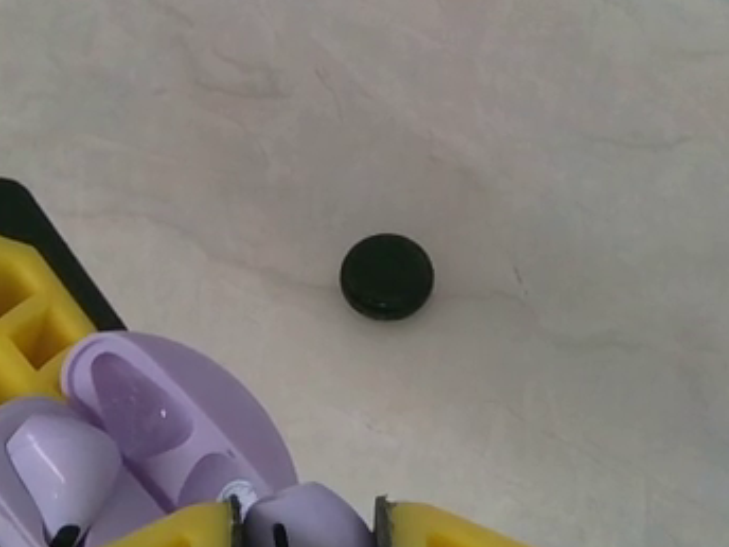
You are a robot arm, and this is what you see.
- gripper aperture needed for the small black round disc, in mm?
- roughly 49 mm
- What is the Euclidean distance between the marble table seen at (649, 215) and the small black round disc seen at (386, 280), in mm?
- roughly 155 mm
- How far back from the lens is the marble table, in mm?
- roughly 460 mm
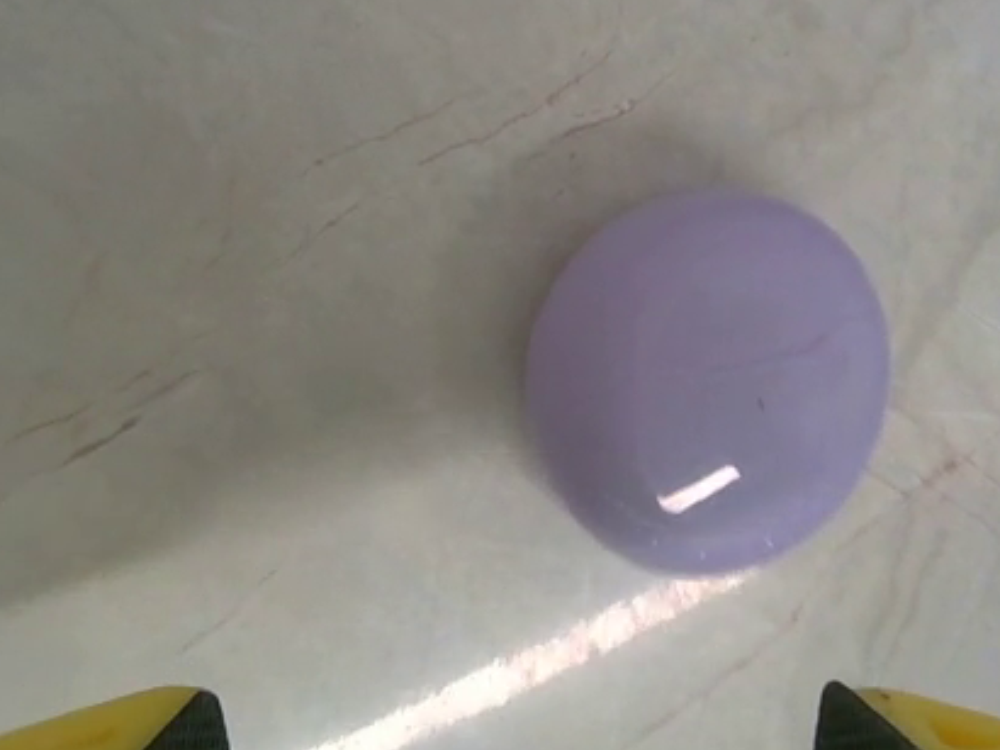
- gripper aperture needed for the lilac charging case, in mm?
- roughly 54 mm
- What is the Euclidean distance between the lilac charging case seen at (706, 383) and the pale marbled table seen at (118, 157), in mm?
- roughly 78 mm
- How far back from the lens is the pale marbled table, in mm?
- roughly 105 mm
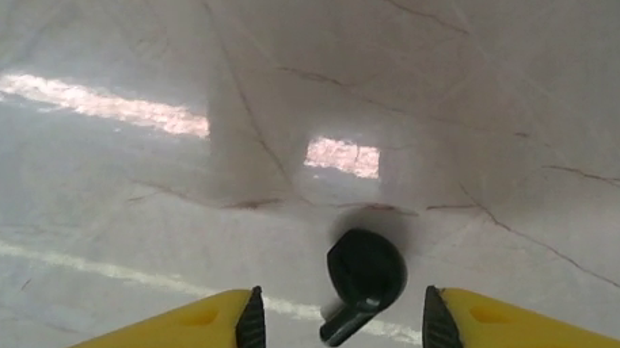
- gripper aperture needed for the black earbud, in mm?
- roughly 14 mm
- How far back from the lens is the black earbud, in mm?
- roughly 104 mm
